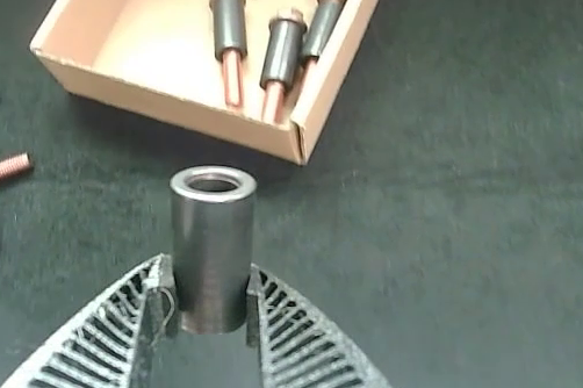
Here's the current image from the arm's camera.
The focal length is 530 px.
Comparing the box and the grey metal sleeve, the more distant object is the box.
Taking its longest dimension, the grey metal sleeve measures about 40 millimeters.
Edge to edge, the grey metal sleeve spans 18 millimeters.
